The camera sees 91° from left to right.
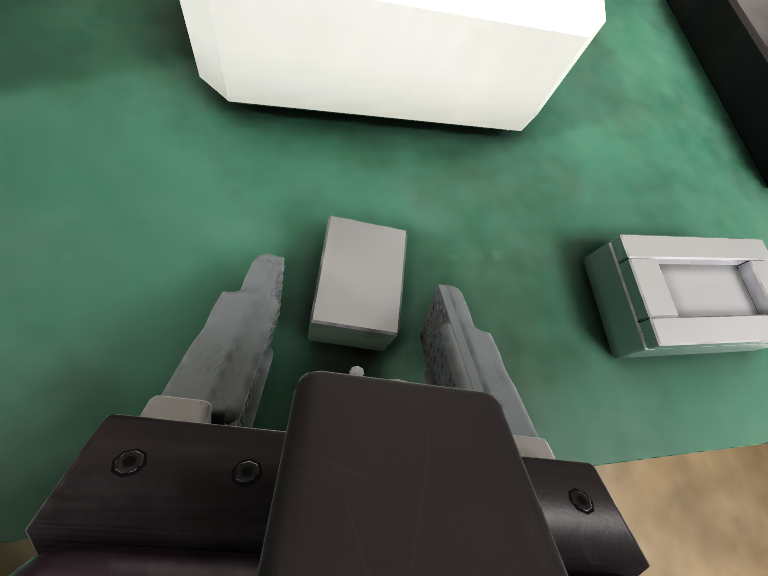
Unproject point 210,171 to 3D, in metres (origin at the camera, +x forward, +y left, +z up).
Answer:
(0.196, 0.090, 0.060)

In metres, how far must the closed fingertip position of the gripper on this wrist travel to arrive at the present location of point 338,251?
0.022

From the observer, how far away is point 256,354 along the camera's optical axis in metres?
0.100

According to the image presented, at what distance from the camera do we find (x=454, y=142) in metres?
0.240

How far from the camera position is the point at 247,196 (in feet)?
0.639

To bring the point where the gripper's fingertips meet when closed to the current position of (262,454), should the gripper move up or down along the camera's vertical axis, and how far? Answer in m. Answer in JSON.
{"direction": "down", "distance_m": 0.024}

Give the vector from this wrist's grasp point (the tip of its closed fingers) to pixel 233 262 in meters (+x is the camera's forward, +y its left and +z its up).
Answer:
(0.022, 0.060, 0.017)

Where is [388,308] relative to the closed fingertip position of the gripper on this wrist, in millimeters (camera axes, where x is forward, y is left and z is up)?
(-2, -13, -4)

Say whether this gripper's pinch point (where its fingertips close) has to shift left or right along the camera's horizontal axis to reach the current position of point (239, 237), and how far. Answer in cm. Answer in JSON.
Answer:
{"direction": "left", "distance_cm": 6.0}

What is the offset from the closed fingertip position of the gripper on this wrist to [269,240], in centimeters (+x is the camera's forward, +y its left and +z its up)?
(3.1, 4.6, 2.8)

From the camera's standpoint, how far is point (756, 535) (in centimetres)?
109.9

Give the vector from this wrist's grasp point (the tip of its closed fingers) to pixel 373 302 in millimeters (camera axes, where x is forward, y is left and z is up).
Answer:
(-3, -7, -1)

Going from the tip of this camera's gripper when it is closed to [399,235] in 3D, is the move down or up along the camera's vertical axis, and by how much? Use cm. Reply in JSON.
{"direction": "up", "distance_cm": 2.8}

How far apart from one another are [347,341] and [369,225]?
5.2 cm

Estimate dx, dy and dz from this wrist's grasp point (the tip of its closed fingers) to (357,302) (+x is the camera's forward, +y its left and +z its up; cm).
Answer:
(-0.4, 0.0, -0.1)

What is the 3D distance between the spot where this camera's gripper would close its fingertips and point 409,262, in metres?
0.053

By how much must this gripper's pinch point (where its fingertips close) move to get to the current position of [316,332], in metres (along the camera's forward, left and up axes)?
(0.002, 0.017, -0.014)

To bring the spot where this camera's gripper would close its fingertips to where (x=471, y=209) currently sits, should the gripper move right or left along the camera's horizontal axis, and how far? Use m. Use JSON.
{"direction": "right", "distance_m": 0.063}

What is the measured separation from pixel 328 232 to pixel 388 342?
54mm

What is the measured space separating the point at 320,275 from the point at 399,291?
0.033 m
